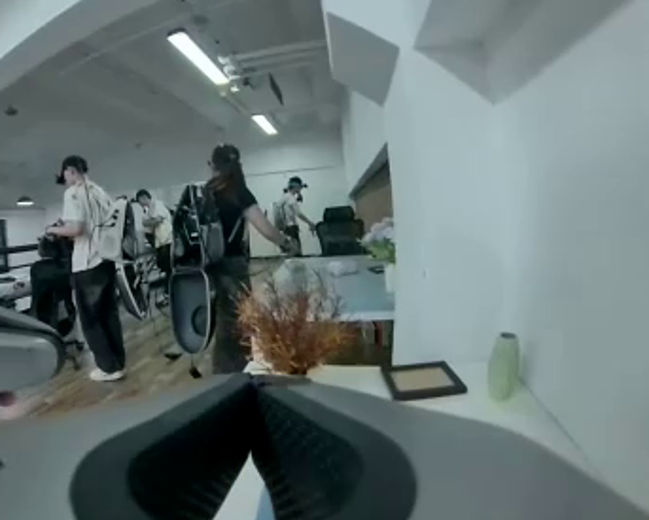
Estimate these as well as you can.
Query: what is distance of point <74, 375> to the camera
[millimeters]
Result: 1590 millimeters.
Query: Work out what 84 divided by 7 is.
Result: 84 divided by 7 is 12.
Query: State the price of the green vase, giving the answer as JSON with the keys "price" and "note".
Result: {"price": null, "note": "The photo doesn't show what the vase cost."}
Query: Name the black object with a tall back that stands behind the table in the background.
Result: An office chair
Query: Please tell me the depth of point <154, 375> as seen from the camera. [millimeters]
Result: 1791 millimeters.
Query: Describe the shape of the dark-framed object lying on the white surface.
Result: It is a flat rectangle.
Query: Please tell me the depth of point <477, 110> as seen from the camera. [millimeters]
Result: 572 millimeters.
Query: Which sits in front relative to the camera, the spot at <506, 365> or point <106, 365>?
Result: The spot at <506, 365>.
